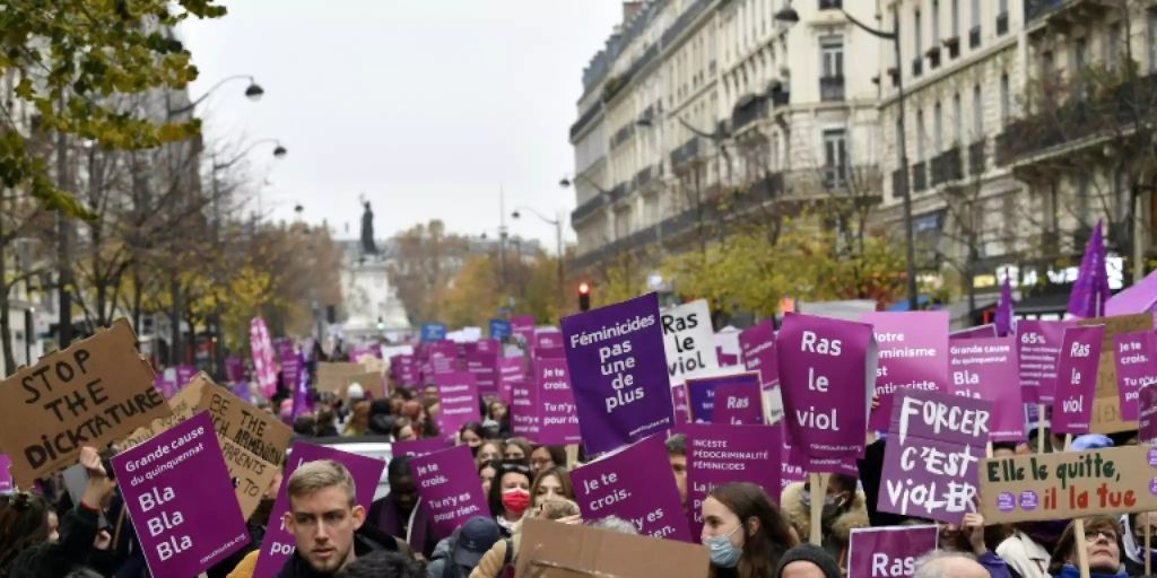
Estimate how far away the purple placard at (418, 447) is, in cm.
1404.7
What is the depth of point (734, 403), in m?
15.172
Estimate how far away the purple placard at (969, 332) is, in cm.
1757.8
